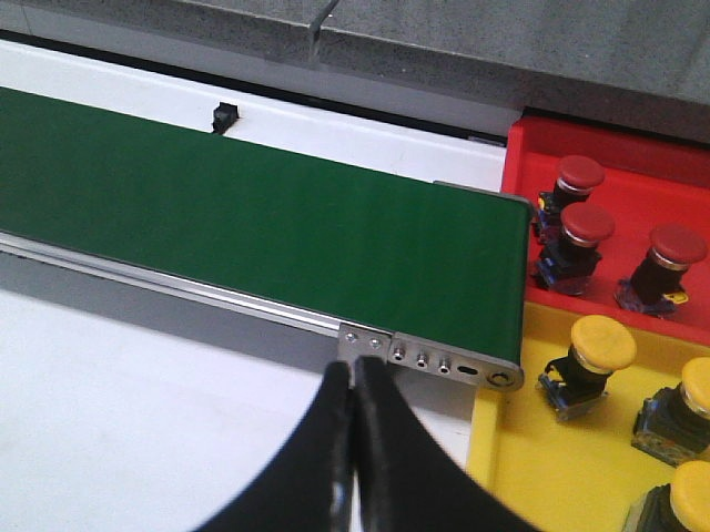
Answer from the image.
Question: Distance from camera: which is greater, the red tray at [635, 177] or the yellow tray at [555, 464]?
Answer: The red tray is further away.

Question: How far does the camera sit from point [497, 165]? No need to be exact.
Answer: It's 57 centimeters away.

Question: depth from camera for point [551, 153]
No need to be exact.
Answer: Depth: 57 centimeters.

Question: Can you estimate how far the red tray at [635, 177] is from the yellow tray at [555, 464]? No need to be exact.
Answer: ~34 centimeters

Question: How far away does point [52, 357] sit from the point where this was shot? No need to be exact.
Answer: The camera is 39 centimeters from point [52, 357].

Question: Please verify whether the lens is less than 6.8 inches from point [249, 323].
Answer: no

